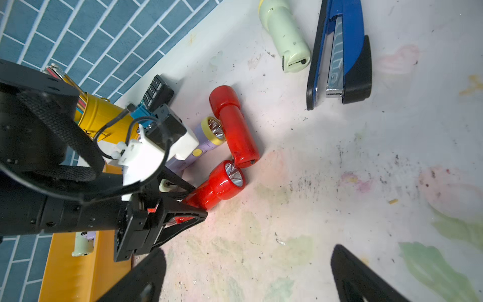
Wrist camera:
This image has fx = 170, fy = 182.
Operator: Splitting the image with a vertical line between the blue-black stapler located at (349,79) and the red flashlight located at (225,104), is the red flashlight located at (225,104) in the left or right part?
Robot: left
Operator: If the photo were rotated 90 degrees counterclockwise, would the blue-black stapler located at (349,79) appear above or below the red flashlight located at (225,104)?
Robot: above
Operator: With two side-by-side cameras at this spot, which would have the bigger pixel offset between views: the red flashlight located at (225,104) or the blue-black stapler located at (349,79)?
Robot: the blue-black stapler
